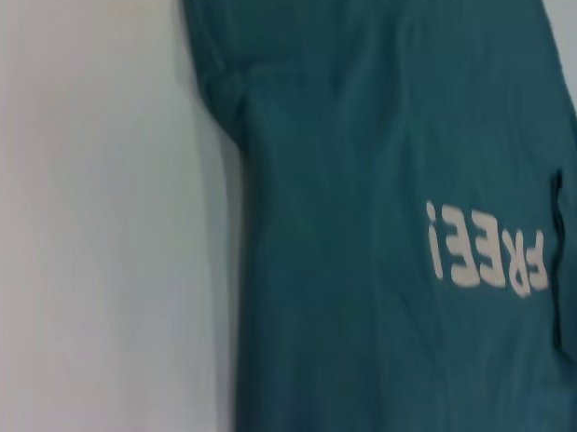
> Compared with the surface at (480, 205), is the shirt seen at (379, 181) closer to the camera? Return JSON.
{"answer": true}
> Estimate depth: the surface at (430, 60). (in metres) Return JSON.
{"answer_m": 0.437}
> Measured from the camera, is the surface at (20, 212) farther than the surface at (201, 338)? Return JSON.
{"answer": false}
> what is distance of the surface at (261, 393) to the camera
(in metres) Return JSON.
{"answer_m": 0.236}
> Can you tell if the surface at (436, 88) is more than 0.3 m away from the camera? Return JSON.
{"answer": true}
> What's the camera's distance to the surface at (26, 152), in metres? Return JSON.
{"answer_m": 0.201}
> How far is the shirt seen at (379, 181) to the surface at (20, 212), in metres? Return JSON.
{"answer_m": 0.208}
